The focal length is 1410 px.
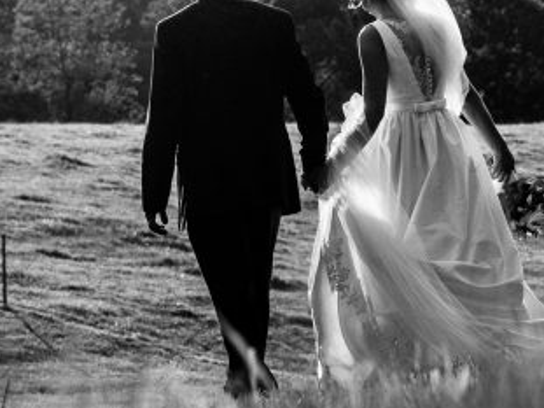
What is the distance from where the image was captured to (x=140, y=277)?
27031 millimetres

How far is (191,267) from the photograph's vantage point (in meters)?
28.7

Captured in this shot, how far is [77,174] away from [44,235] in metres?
7.19

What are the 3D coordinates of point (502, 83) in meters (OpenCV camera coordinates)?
(11.76, -6.14, 71.82)

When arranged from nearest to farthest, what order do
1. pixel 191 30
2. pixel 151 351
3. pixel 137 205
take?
pixel 191 30 < pixel 151 351 < pixel 137 205

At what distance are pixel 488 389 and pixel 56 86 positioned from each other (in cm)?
7787

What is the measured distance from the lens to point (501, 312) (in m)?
9.14

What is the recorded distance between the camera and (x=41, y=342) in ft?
69.0

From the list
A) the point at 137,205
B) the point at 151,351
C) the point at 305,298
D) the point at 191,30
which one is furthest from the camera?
the point at 137,205

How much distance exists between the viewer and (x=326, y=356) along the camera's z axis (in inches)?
371

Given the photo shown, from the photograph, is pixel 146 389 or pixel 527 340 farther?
pixel 527 340

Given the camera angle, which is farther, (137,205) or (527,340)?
(137,205)

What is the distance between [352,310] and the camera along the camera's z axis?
361 inches

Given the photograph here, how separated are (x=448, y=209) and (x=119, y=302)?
51.0 ft

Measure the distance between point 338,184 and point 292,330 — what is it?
15009 millimetres

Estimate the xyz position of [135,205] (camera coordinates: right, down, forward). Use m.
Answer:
(-3.31, 0.04, 34.35)

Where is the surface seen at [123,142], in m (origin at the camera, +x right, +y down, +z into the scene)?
(-4.47, -1.84, 42.48)

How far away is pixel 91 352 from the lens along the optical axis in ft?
69.6

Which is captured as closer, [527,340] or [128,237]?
[527,340]

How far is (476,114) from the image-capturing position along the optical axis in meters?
9.73

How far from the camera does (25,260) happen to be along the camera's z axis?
90.1 ft

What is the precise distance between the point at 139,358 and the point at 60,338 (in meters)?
1.25

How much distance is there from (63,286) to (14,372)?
21.9ft
